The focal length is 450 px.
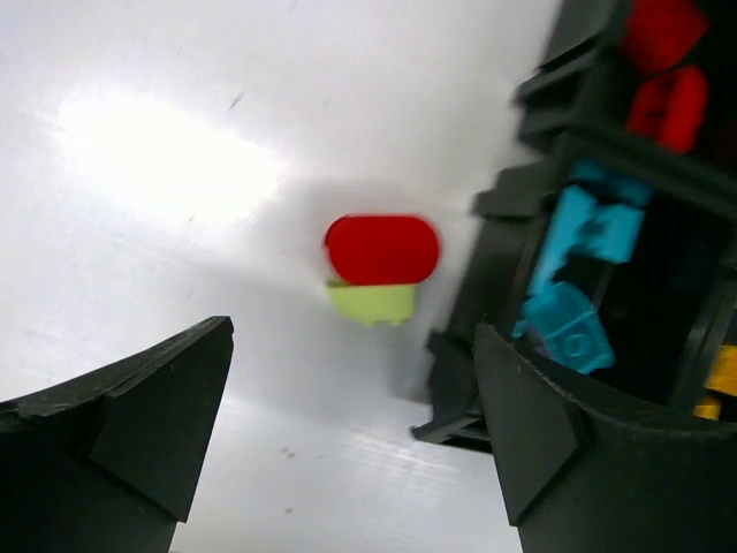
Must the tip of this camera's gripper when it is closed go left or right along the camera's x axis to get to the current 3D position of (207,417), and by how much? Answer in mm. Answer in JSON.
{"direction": "left", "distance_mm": 40}

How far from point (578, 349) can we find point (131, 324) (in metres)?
0.258

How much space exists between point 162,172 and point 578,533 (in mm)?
249

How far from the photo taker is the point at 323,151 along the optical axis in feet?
0.856

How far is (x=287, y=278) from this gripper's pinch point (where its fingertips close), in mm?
127

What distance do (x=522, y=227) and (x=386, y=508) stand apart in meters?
0.207

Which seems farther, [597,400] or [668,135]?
[668,135]

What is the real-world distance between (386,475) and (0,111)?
0.303m

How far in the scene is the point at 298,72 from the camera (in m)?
0.252

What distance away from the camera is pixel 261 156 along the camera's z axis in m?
0.255

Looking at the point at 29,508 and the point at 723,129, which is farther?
the point at 723,129

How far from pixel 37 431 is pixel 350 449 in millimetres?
248

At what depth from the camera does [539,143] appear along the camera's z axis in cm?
26.9

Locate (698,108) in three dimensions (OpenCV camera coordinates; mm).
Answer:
(192, -100, 260)

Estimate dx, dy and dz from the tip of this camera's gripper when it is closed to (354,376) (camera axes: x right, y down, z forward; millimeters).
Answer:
(-3, 43, 135)

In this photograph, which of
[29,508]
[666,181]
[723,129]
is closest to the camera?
[29,508]

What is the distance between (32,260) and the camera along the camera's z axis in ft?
0.794

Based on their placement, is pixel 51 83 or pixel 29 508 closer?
pixel 29 508

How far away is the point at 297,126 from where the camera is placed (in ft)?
0.842

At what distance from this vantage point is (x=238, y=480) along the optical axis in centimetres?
28.2

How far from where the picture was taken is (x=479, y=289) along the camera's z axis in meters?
0.256

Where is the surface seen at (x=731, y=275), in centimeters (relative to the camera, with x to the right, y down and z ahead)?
(18.7, -0.2, 23.1)

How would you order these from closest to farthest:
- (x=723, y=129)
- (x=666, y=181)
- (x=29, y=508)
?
1. (x=29, y=508)
2. (x=666, y=181)
3. (x=723, y=129)

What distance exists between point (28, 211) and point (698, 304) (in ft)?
1.176

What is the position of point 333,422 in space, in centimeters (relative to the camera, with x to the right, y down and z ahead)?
(-2.2, 9.0, 28.7)

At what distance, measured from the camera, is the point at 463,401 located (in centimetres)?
22.1

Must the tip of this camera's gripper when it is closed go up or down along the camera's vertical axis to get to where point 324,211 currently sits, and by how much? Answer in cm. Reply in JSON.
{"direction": "up", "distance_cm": 5.7}
